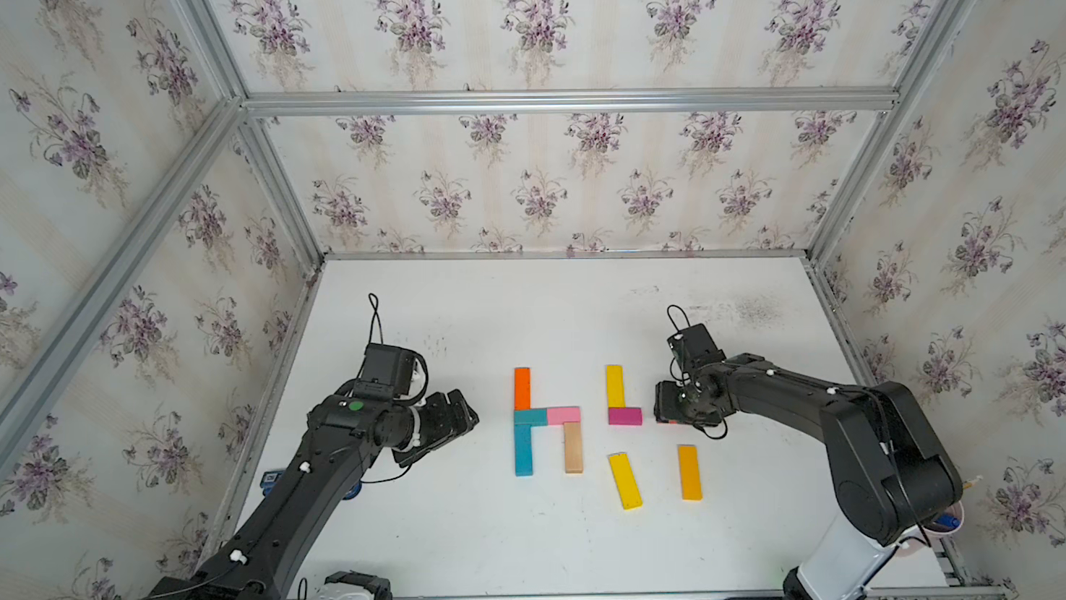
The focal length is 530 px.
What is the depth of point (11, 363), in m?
0.569
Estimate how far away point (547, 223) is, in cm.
121.2
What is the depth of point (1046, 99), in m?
0.721
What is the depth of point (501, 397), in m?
0.993
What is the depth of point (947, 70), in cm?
88.8
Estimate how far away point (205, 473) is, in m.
0.874
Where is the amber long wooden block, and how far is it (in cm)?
(691, 479), 88.9 cm
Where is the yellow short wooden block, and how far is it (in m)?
(616, 378), 1.012 m
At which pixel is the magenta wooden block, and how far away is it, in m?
(616, 416), 0.961 m
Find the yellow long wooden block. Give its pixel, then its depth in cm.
(629, 497), 87.4 cm
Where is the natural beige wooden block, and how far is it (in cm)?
(573, 433), 93.9 cm
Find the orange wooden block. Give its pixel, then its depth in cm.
(522, 375), 101.3 cm
